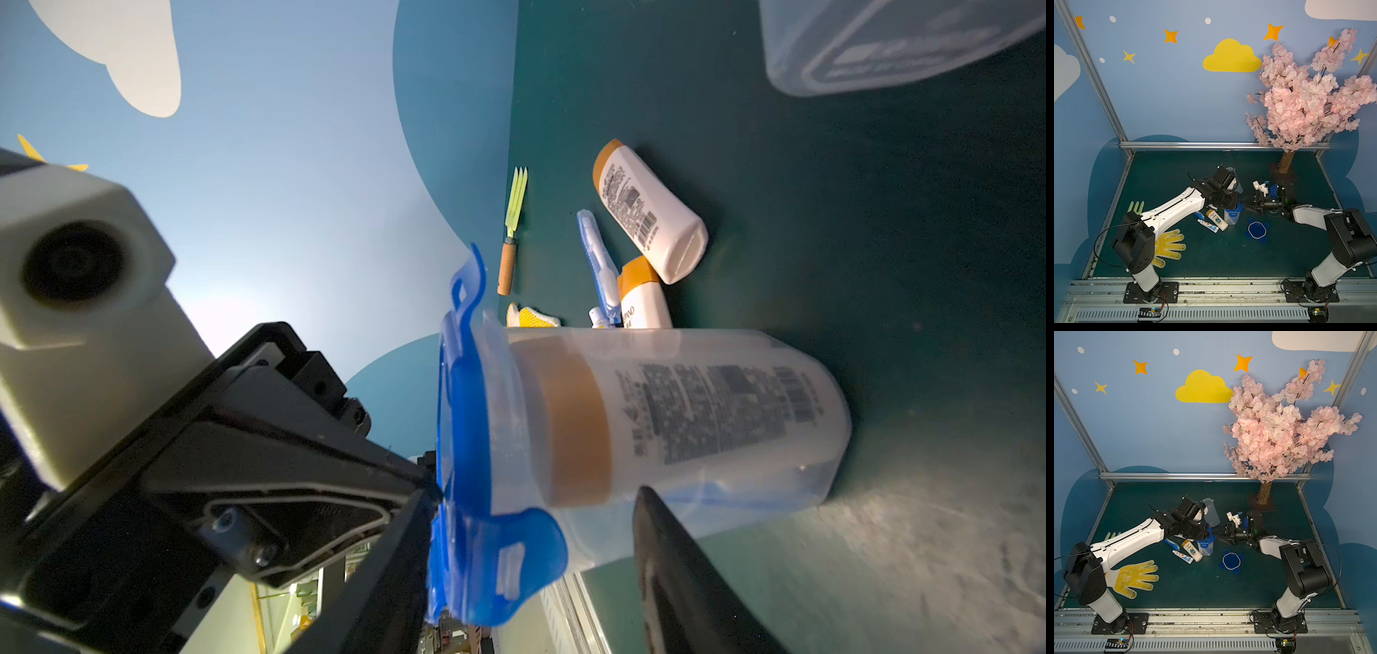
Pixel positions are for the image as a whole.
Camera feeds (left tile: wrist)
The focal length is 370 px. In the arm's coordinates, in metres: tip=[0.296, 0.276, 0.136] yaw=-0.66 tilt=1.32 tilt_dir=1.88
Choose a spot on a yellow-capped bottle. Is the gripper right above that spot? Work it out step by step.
Yellow-capped bottle: pixel (679, 413)
Going straight down, the gripper lands at: (525, 514)
Offset right in the image ~ -0.004 m
Offset up in the image ~ 0.022 m
Image right, in the arm's axes = (cos(yaw), sin(yaw)) = (cos(-0.66), sin(-0.66)) = (0.790, -0.613)
Image up, in the arm's axes = (-sin(yaw), cos(yaw)) = (0.613, 0.790)
Move = offset right * image right + offset up * image up = -0.004 * (0.790, -0.613) + 0.022 * (0.613, 0.790) = (0.010, 0.020) m
New position = tip + move = (0.296, 0.276) + (0.010, 0.020) = (0.306, 0.296) m
Length of the move = sqrt(0.010**2 + 0.020**2) = 0.022 m
Lined up (within 0.02 m)? 0.022 >= 0.02, so no
